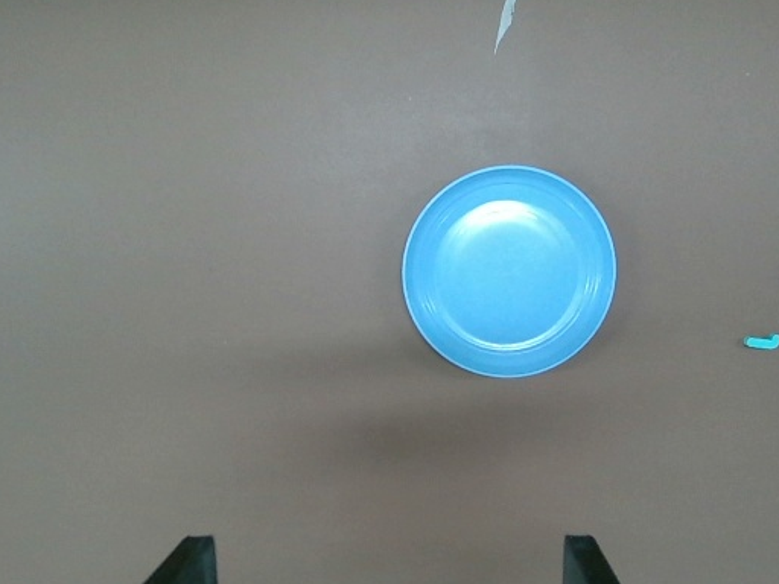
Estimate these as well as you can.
the blue plate at (x=510, y=262) offset from fingertips along pointing direction (inches): 16.0
the blue plate at (x=510, y=262) side relative to gripper (left/right): right
the blue plate at (x=510, y=262) up/down from approach axis (gripper frame) (inches; use signs: + is down): -3.4
